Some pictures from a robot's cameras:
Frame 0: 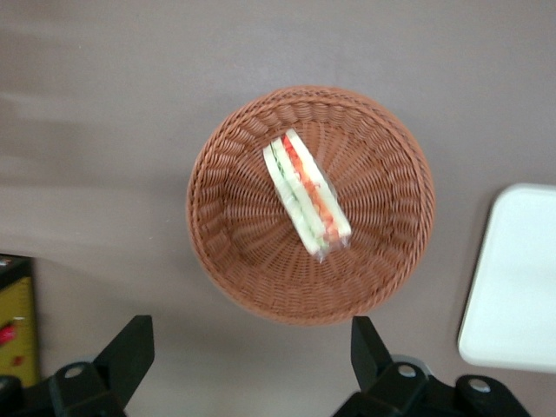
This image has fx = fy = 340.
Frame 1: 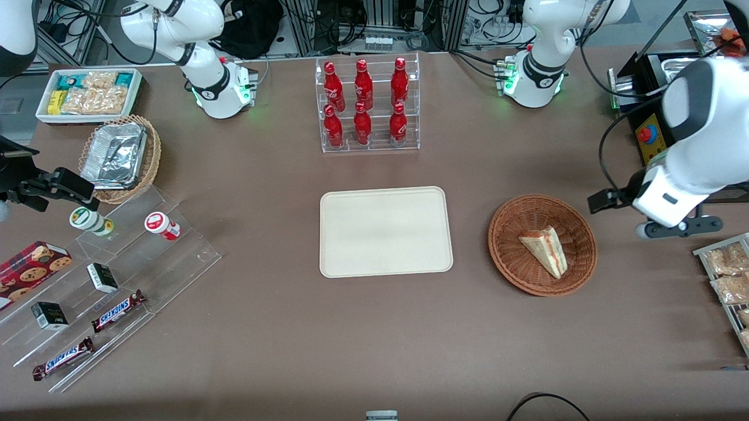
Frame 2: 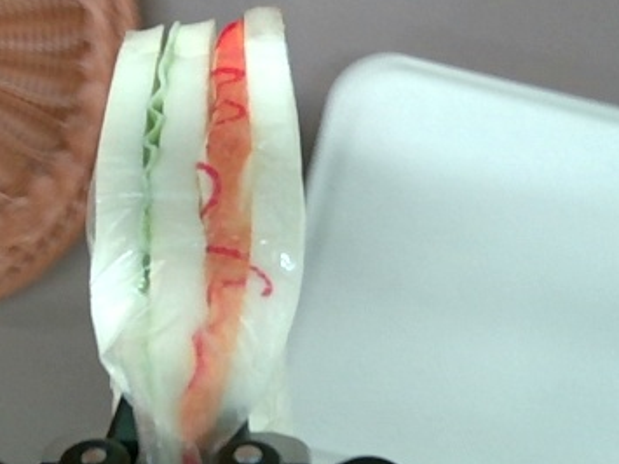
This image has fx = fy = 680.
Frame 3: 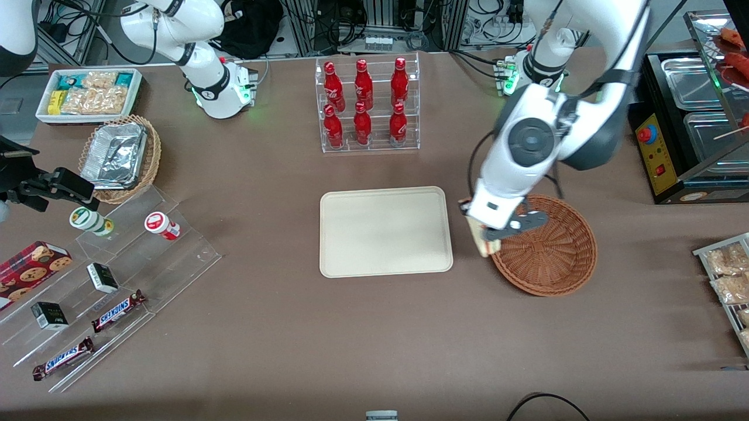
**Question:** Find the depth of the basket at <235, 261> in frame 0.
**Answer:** 45.5cm

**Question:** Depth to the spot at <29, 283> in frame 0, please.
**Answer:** 48.3cm

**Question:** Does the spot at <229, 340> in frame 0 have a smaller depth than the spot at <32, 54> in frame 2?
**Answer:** no

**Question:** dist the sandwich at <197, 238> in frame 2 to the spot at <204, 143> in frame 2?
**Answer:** 2.7cm

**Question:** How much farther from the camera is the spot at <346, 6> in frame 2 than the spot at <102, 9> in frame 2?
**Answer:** 5.9cm

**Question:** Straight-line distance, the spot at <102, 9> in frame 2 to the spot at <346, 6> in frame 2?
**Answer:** 13.2cm

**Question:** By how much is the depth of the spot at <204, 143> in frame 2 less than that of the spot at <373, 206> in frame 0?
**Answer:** 27.7cm

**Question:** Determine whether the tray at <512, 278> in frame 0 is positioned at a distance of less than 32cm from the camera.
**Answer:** no

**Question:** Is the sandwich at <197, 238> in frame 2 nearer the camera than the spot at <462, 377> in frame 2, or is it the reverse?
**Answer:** the sandwich at <197, 238> in frame 2

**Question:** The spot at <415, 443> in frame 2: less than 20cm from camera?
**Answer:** no

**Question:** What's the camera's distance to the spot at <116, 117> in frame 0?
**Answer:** 43.2cm

